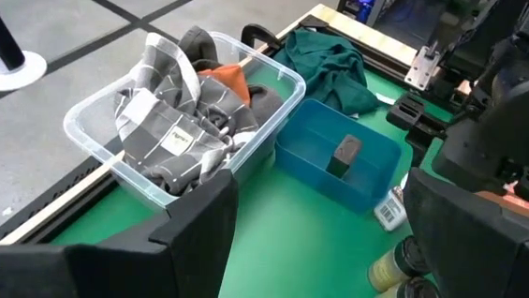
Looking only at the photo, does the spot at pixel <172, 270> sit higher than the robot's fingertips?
No.
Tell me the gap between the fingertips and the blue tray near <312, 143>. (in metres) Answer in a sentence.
Distance is 0.449 metres.
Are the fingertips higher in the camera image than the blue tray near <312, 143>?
No.
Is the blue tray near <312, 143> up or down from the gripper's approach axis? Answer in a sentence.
You'd move down.
